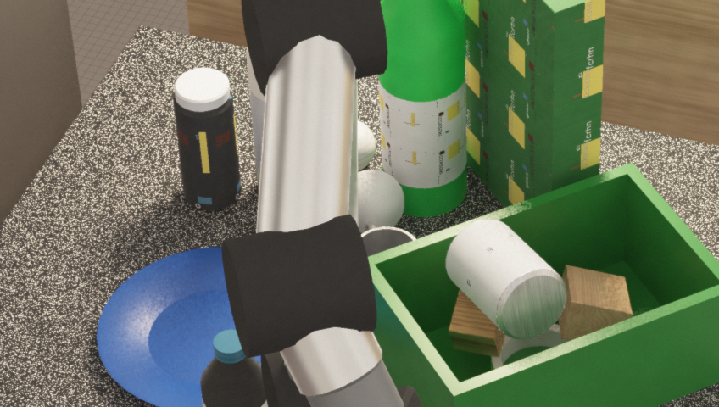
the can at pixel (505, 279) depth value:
2.34 meters.
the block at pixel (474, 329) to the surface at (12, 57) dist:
0.70 meters.
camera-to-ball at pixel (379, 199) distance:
2.58 meters.
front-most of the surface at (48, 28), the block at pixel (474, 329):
The block at pixel (474, 329).
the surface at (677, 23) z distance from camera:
2.80 meters.
